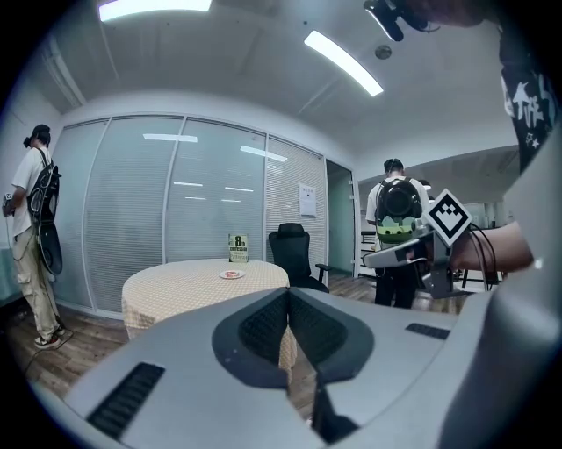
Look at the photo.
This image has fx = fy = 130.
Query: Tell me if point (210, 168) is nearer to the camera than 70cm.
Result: No
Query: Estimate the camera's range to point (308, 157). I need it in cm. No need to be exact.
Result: About 200cm
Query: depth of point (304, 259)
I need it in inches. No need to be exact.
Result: About 62in
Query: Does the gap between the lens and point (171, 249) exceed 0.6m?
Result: Yes
